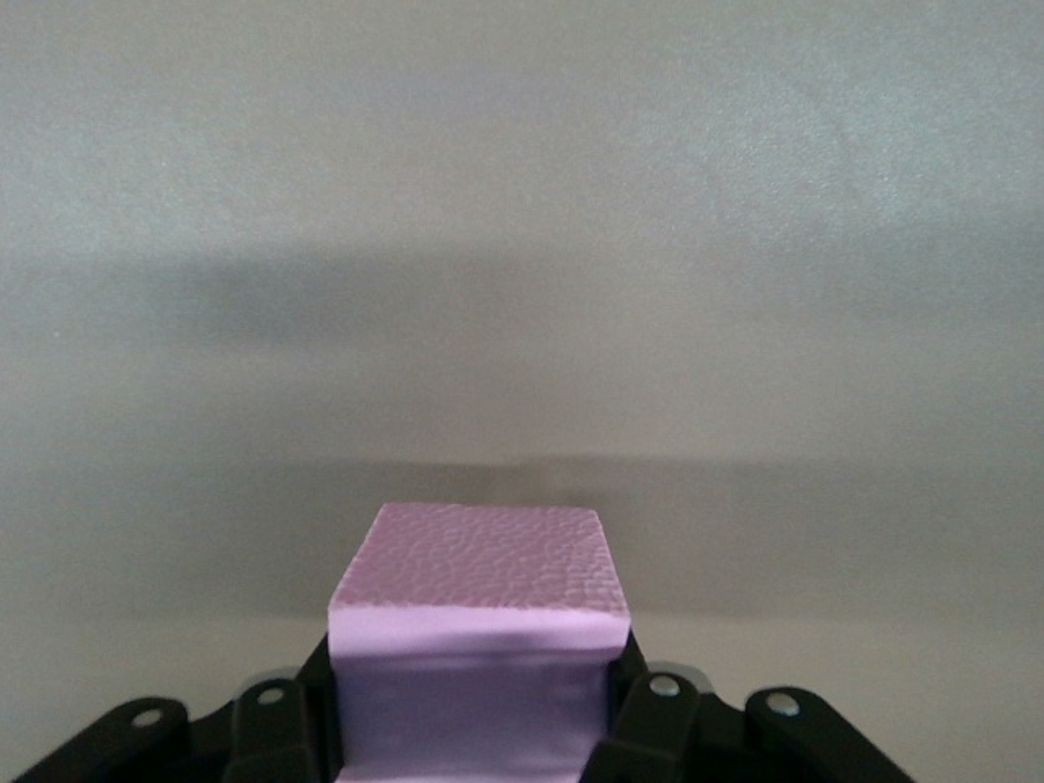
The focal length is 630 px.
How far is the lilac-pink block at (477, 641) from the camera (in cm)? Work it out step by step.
Real size ≈ 5.8 cm
Endpoints: (330, 641), (625, 641)
Size in pixels = 625 - 330 = 295 px
Depth = focal length · real size / size in pixels = 630 · 5.8 / 295 = 12.4 cm
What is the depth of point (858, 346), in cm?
21.2
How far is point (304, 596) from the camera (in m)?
0.252
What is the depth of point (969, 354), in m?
0.211
